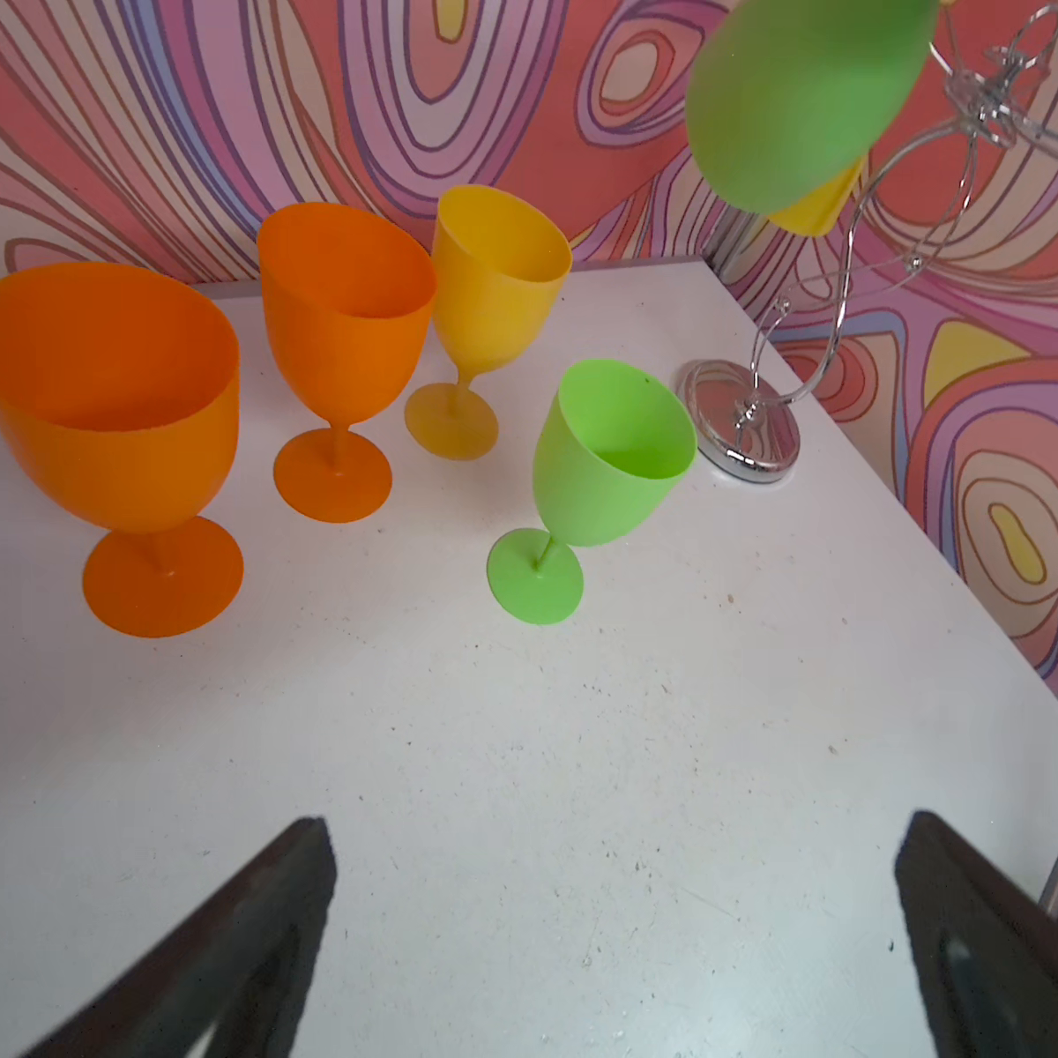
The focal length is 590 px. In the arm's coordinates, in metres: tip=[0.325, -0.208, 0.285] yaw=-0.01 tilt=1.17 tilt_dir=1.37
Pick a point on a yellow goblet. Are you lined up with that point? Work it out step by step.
Yellow goblet: pixel (486, 284)
Where the gripper would land, going straight down: (377, 967)
Error right in the picture ~ -0.024 m (measured in the arm's xy plane; from this camera angle, the point appears right of the landing spot)
Error up in the picture ~ 0.297 m
Picture right, in the arm's axes = (cos(yaw), sin(yaw)) = (cos(-0.01), sin(-0.01)) = (1.000, -0.010)
Picture up, in the arm's axes = (-sin(yaw), cos(yaw)) = (0.010, 1.000)
Move = error right * picture right + error up * picture up = -0.024 * (1.000, -0.010) + 0.297 * (0.010, 1.000) = (-0.021, 0.297) m
Target = tip + move = (0.325, -0.208) + (-0.021, 0.297) = (0.304, 0.089) m
Length of the move = sqrt((-0.021)**2 + 0.297**2) = 0.298 m
Lined up (within 0.02 m)? 0.298 >= 0.02, so no
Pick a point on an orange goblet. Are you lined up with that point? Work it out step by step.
Orange goblet: pixel (345, 270)
Where the gripper would land, going straight down: (377, 967)
Error right in the picture ~ -0.099 m
Error up in the picture ~ 0.293 m
Picture right, in the arm's axes = (cos(yaw), sin(yaw)) = (cos(-0.01), sin(-0.01)) = (1.000, -0.010)
Picture up, in the arm's axes = (-sin(yaw), cos(yaw)) = (0.010, 1.000)
Move = error right * picture right + error up * picture up = -0.099 * (1.000, -0.010) + 0.293 * (0.010, 1.000) = (-0.096, 0.294) m
Target = tip + move = (0.325, -0.208) + (-0.096, 0.294) = (0.229, 0.086) m
Length of the move = sqrt((-0.096)**2 + 0.294**2) = 0.309 m
Lined up (within 0.02 m)? 0.309 >= 0.02, so no
